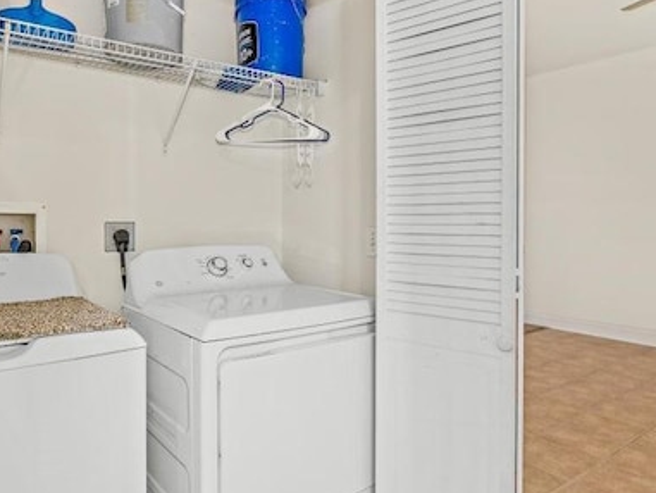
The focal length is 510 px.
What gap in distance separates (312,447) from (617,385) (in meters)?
3.02

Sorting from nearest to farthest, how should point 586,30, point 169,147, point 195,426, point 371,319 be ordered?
point 195,426 < point 371,319 < point 169,147 < point 586,30

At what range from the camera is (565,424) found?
2.99 metres

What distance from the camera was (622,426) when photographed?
3008mm

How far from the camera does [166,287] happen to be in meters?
1.74

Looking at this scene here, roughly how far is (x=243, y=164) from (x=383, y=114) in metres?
0.85

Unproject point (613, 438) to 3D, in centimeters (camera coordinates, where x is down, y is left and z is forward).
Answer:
(99, -146, 285)

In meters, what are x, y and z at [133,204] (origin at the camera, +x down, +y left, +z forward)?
(-0.16, 0.75, 1.87)

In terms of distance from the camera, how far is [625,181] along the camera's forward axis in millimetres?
4804

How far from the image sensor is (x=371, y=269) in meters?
1.90

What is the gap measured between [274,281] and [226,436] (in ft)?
2.76

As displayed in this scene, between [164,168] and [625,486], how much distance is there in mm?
2375

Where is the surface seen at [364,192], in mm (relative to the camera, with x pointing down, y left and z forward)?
(-202, -125, 1906)

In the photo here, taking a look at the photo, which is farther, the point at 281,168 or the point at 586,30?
the point at 586,30

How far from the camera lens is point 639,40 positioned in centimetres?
442

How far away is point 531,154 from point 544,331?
1.76 metres

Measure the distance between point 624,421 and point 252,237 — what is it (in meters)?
2.38

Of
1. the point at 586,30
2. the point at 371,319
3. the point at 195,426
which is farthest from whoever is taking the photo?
the point at 586,30

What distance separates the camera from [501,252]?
131 cm

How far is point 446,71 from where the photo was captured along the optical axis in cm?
139

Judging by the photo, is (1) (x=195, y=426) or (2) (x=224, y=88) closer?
(1) (x=195, y=426)

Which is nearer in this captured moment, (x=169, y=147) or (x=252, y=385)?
(x=252, y=385)

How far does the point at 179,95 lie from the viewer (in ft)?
6.48
